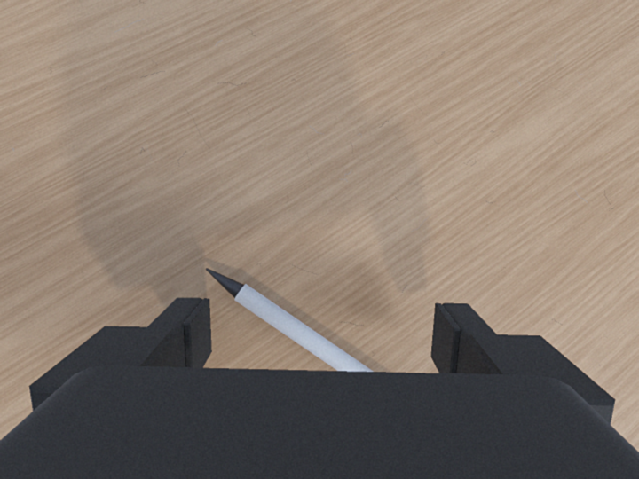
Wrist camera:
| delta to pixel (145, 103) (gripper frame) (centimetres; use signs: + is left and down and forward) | +8, -9, +4 |
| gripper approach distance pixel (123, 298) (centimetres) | 1 |
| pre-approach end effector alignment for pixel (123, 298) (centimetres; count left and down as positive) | +8, -1 |
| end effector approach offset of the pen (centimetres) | 1 |
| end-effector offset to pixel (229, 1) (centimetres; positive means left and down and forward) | +5, -14, +7 |
